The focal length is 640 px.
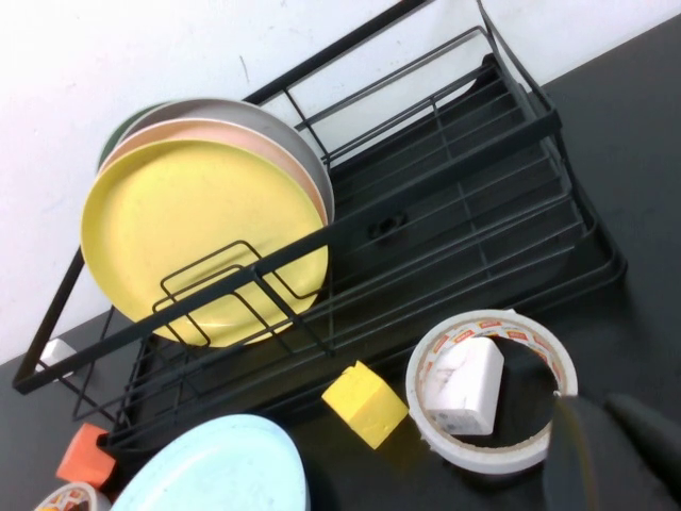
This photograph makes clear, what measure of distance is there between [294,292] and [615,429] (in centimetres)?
44.8

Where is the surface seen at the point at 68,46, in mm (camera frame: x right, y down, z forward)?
(-260, -216, 629)

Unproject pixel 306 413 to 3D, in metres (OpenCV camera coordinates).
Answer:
(-0.023, 0.107, 0.480)

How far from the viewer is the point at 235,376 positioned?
54.8 cm

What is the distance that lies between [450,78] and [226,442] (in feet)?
1.374

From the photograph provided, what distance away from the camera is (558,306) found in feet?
1.418

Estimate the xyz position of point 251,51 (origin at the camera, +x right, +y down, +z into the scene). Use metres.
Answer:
(-0.085, -0.215, 0.639)

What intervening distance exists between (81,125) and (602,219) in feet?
1.701

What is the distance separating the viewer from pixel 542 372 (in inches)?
15.73

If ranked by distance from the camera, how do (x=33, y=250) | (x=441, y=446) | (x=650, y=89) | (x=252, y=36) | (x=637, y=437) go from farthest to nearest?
(x=33, y=250), (x=252, y=36), (x=650, y=89), (x=441, y=446), (x=637, y=437)

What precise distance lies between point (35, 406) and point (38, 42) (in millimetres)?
369

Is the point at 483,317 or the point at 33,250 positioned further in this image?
the point at 33,250

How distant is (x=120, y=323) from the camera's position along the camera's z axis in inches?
28.42

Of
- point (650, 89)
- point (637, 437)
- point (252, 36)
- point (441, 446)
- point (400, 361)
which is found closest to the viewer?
point (637, 437)

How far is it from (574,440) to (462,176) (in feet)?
0.958

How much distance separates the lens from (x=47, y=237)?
76.0 cm

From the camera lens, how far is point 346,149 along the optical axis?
2.286ft

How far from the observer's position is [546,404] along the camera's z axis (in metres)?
0.383

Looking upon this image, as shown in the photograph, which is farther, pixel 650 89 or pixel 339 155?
pixel 339 155

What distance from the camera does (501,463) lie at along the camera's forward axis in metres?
0.342

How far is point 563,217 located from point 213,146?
26.5 centimetres

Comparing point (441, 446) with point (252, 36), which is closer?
point (441, 446)

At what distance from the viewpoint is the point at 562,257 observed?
0.453m
